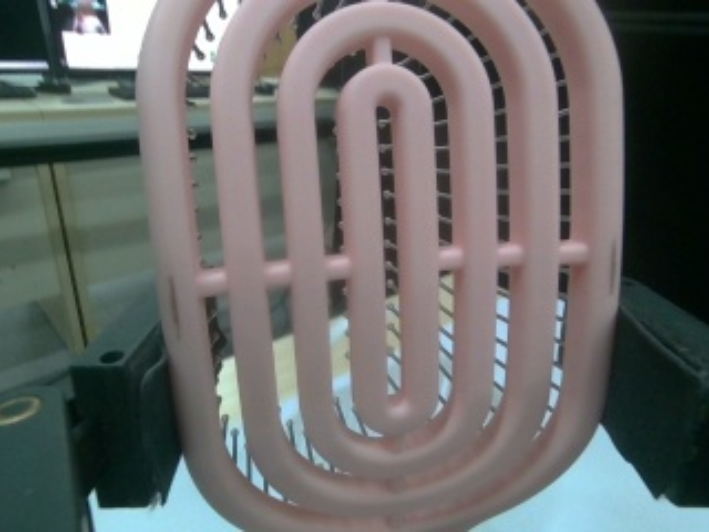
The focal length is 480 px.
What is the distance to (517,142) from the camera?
73 mm

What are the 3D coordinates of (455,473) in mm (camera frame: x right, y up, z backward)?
(16, -34, -78)

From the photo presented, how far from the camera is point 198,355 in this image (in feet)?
0.240

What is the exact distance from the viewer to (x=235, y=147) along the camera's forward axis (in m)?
0.068

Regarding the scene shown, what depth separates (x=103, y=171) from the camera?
1230 millimetres

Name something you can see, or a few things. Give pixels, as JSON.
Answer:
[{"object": "hairbrush", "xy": [384, 256]}]

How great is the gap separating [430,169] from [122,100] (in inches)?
55.24

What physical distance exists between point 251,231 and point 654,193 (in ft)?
3.987

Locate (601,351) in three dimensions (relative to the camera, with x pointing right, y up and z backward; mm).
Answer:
(41, -14, -80)

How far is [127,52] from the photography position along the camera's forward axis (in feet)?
4.668

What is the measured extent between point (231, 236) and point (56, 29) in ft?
5.280

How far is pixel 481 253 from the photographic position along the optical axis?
73mm

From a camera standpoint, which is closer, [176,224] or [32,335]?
[176,224]

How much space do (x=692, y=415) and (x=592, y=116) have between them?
4.4 cm

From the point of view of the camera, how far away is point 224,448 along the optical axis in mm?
77

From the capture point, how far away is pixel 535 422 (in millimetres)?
78

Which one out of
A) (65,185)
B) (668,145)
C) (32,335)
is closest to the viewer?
(668,145)

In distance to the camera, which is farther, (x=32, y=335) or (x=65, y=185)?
(x=32, y=335)
